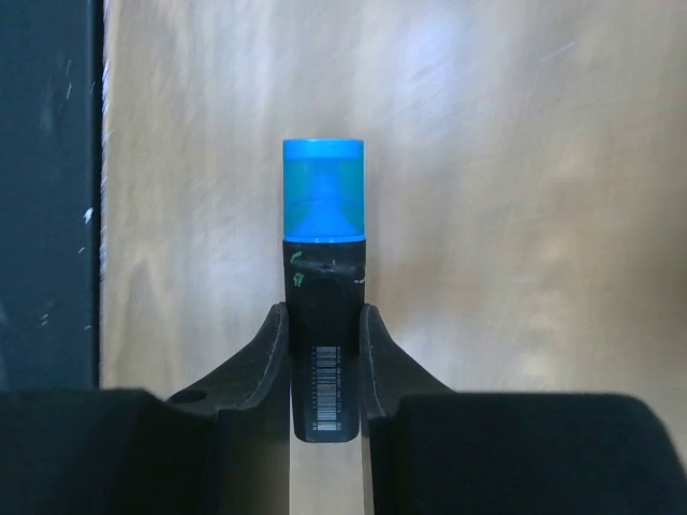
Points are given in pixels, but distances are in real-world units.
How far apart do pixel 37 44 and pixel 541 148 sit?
0.197 metres

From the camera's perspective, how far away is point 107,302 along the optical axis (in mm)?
175

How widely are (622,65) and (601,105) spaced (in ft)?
0.052

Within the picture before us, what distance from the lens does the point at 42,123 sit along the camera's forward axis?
16.2 centimetres

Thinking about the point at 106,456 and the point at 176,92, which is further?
the point at 176,92

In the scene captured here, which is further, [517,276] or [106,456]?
[517,276]

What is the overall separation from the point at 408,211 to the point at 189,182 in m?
0.088

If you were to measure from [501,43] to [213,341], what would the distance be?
16.5 centimetres

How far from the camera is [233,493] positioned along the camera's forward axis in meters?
0.049

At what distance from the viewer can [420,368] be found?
0.088 m

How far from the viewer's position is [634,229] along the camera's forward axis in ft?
0.561

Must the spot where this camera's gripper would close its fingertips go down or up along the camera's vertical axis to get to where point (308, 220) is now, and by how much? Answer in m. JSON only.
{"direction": "up", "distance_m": 0.032}

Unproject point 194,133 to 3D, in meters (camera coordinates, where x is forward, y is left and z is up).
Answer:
(0.163, 0.059, 0.049)

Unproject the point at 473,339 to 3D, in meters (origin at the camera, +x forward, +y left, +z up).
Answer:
(0.179, -0.054, -0.034)

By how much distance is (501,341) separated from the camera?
0.179 metres

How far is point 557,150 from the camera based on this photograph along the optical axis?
165 mm

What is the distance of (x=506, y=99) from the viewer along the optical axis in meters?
0.162

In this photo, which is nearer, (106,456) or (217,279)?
(106,456)

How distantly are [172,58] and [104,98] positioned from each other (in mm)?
31

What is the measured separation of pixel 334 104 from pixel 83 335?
0.142 metres

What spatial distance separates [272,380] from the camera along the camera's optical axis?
8.4 centimetres

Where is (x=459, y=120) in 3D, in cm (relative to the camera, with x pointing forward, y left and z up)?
(16.3, -4.4, 5.4)

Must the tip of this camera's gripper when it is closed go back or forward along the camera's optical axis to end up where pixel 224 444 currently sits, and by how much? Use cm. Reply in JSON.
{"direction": "back", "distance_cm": 10.3}

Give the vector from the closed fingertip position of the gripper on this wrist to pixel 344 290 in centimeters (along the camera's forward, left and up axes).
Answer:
(-1.2, -0.5, 1.0)

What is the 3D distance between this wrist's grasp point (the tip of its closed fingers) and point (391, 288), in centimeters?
3.7
